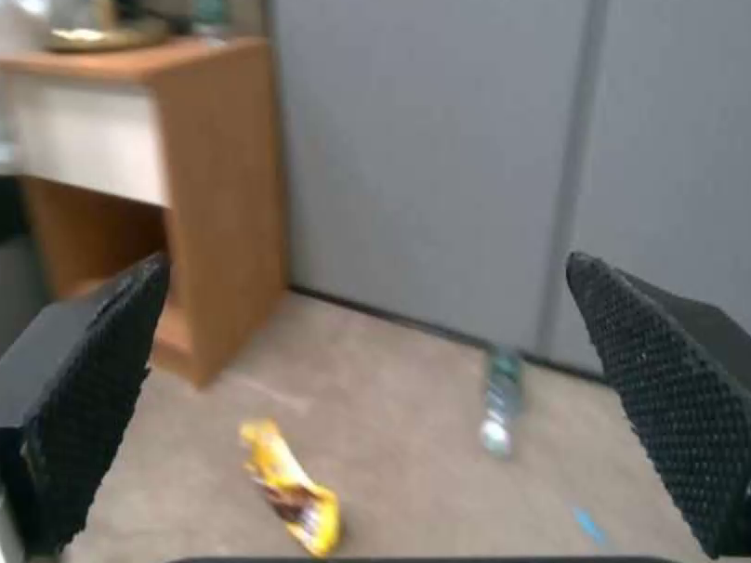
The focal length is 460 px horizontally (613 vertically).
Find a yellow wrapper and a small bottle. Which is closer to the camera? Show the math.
Yellow wrapper: pixel (289, 486), depth ≈ 64.4 cm
Small bottle: pixel (501, 397), depth ≈ 75.3 cm
Comparison: 64.4 < 75.3
Answer: yellow wrapper
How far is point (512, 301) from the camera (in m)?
0.848
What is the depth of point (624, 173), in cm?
68.9
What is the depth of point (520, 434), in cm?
73.5
